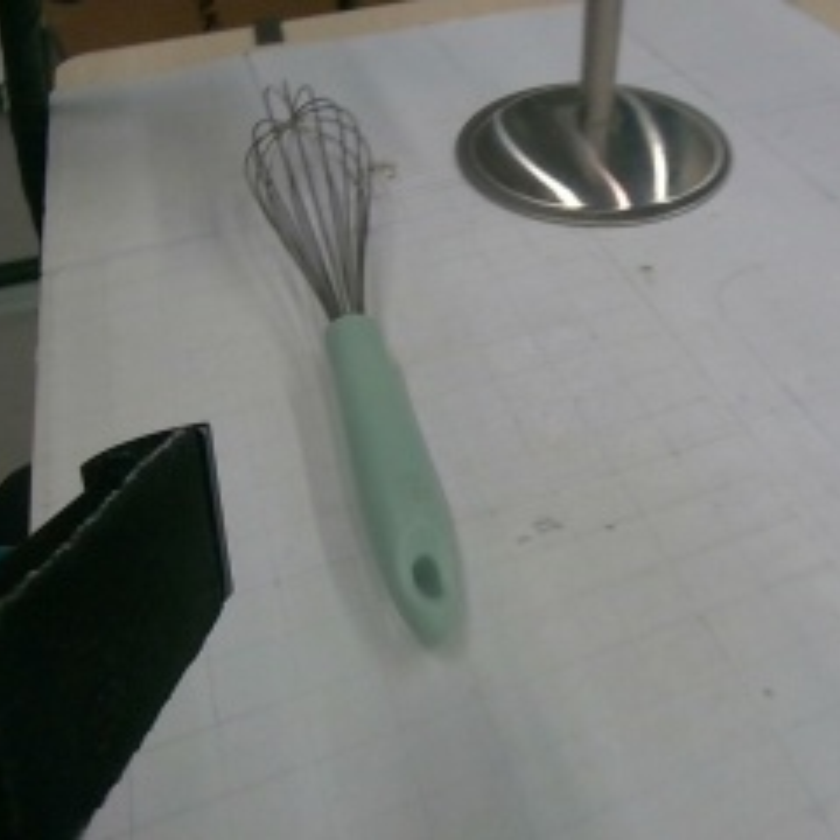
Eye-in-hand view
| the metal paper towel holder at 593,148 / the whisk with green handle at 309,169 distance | 15 cm |
